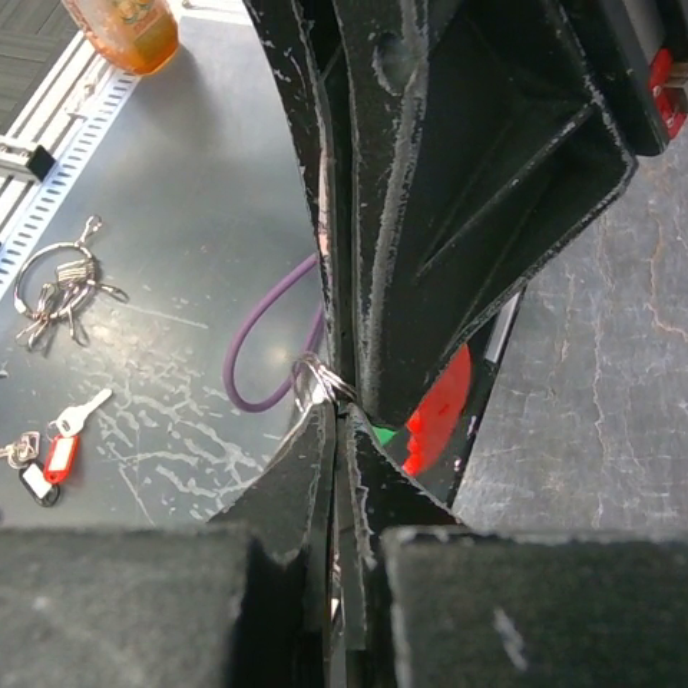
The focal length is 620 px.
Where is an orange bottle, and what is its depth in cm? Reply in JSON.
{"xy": [129, 27], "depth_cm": 61.7}
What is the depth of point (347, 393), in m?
0.14
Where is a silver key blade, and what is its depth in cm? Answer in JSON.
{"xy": [70, 422], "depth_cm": 52.4}
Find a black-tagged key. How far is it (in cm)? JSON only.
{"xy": [45, 493], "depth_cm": 49.8}
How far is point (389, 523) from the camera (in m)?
0.08
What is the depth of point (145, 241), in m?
0.59
